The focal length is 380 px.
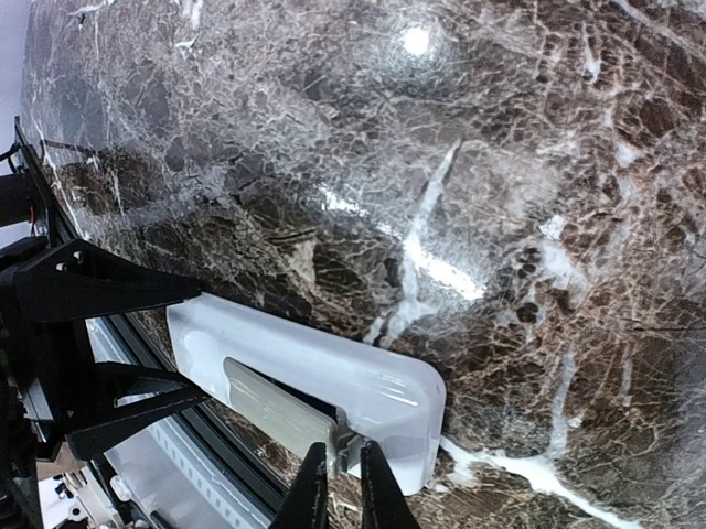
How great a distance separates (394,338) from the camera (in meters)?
0.114

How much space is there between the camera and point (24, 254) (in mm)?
129

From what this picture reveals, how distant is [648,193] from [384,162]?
0.068 m

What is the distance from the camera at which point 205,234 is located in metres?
0.156

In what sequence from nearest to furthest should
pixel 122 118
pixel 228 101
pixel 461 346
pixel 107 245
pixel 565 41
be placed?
1. pixel 565 41
2. pixel 461 346
3. pixel 228 101
4. pixel 122 118
5. pixel 107 245

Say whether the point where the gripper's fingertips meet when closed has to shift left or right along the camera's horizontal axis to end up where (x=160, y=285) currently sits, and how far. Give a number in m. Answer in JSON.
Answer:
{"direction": "left", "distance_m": 0.077}

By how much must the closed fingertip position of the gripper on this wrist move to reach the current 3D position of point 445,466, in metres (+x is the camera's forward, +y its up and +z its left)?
(0.021, -0.018, -0.035)

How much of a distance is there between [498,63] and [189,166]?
12.9cm

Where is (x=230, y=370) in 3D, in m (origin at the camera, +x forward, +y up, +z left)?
(0.131, -0.039, 0.041)

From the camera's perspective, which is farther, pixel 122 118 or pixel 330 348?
pixel 122 118

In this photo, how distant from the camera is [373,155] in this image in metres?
0.102

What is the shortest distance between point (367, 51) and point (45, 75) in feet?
1.294

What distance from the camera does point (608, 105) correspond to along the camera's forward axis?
6.4cm

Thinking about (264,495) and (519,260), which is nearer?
(519,260)

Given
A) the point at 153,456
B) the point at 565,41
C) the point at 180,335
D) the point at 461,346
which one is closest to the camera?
the point at 565,41

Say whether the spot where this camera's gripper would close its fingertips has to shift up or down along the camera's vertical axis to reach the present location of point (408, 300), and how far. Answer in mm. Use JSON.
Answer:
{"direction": "up", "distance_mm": 42}

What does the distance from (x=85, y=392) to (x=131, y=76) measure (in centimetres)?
17.1

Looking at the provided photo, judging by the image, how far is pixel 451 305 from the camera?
0.100 meters

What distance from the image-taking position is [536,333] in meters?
0.087

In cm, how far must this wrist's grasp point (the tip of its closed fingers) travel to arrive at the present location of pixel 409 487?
2.8

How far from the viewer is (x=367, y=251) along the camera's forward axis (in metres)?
0.111

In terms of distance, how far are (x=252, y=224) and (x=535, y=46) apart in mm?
109

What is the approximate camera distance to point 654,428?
71 millimetres

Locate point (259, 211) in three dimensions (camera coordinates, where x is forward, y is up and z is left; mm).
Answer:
(133, 20, 30)

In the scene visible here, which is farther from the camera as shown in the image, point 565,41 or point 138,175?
point 138,175

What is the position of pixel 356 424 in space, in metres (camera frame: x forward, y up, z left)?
(0.103, -0.046, -0.004)
